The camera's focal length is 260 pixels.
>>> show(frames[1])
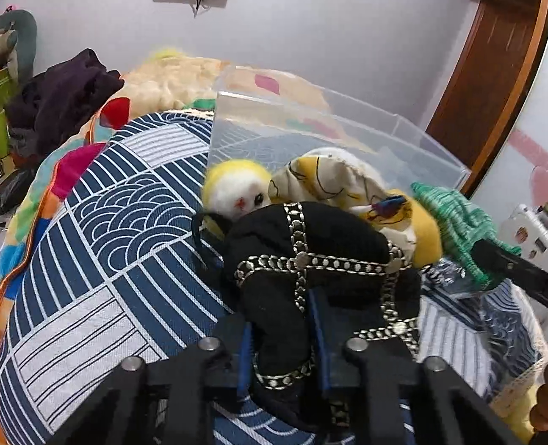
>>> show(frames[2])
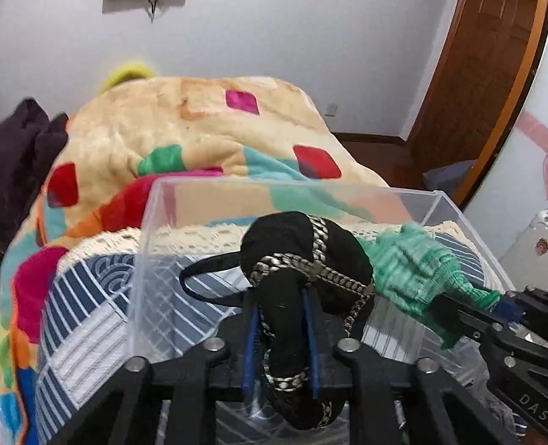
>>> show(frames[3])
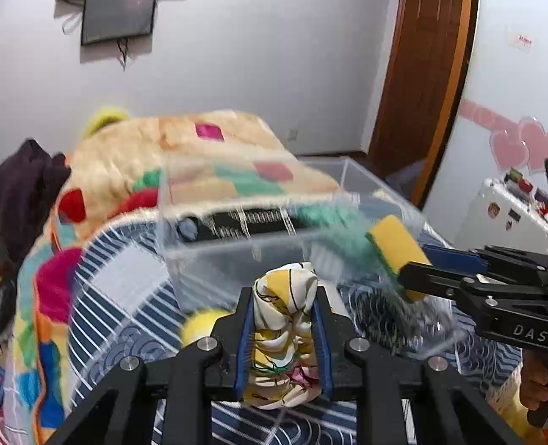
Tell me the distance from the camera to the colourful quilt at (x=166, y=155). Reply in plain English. I'd say 0.624 m.
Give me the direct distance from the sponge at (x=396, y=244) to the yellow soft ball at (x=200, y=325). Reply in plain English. The distance is about 0.151 m.
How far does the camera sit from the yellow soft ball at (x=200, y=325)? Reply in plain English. Depth: 0.157 m.
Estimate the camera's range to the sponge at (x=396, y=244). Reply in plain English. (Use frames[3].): It's roughly 0.179 m from the lens.
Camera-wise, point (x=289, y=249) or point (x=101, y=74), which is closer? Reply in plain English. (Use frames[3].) Should be point (x=289, y=249).
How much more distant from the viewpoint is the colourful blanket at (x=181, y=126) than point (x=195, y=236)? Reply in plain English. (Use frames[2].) My estimate is 0.268 m.
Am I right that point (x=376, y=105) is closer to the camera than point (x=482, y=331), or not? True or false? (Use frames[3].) False.
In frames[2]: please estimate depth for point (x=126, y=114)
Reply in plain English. About 0.477 m.
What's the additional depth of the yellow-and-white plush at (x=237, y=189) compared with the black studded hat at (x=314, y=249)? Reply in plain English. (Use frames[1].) 0.021 m more distance.
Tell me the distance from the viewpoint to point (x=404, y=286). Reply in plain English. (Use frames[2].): It's about 0.146 m away.
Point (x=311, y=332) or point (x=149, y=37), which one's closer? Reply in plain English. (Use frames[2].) Point (x=311, y=332) is closer to the camera.
